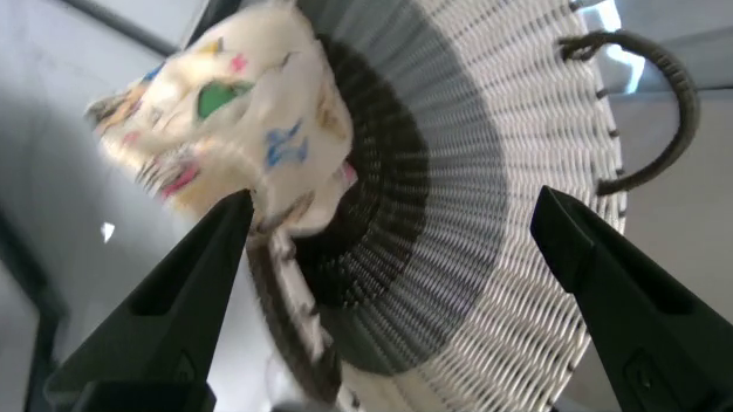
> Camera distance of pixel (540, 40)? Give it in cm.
I'd estimate 32.6cm.
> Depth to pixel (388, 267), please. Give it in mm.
It's about 627mm away.
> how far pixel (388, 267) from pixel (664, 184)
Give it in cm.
Just about 70.0cm.
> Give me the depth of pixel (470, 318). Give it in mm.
It's roughly 470mm from the lens.
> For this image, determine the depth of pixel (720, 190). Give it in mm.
The camera is 783mm from pixel (720, 190).
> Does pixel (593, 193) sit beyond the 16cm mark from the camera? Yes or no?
yes
